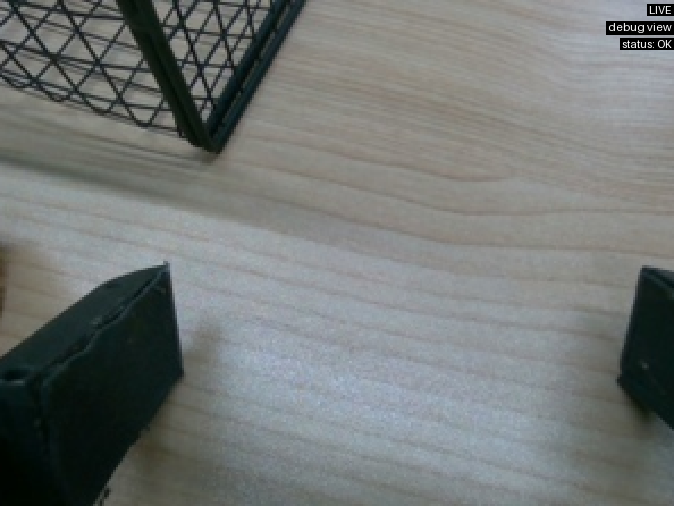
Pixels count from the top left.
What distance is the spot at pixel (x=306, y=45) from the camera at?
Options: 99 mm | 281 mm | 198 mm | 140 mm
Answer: 140 mm
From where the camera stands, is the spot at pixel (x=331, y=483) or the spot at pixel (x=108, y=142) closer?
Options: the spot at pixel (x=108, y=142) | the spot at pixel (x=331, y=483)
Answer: the spot at pixel (x=331, y=483)
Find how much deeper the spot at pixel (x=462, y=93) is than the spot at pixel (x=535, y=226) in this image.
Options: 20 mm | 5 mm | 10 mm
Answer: 20 mm
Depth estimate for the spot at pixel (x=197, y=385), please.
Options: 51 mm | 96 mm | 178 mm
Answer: 96 mm
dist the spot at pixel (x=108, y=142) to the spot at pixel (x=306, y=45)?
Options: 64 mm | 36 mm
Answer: 64 mm
